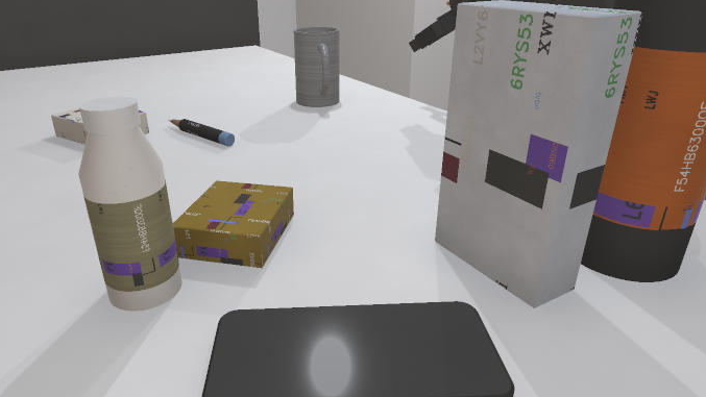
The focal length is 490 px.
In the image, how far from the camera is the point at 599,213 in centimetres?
33.7

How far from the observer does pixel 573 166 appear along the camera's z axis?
274 millimetres

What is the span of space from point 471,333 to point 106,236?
215 millimetres

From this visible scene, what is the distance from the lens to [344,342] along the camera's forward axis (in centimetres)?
27.1

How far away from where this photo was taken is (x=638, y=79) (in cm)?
29.5

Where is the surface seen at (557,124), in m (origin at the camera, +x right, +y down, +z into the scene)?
(0.108, -0.040, 0.267)

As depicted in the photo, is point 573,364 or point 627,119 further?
point 627,119

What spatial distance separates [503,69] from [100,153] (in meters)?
0.232

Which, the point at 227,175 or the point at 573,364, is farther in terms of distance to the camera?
the point at 227,175

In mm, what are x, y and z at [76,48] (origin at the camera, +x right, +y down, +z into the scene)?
(-585, -317, 996)

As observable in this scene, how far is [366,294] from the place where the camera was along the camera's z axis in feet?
1.057

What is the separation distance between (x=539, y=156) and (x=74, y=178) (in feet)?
1.417

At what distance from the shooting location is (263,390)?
0.786 feet

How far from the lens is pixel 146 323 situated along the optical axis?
29.1cm

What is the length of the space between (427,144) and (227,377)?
1.291 feet

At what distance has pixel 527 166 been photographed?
29.1 centimetres

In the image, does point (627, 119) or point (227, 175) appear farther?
point (227, 175)
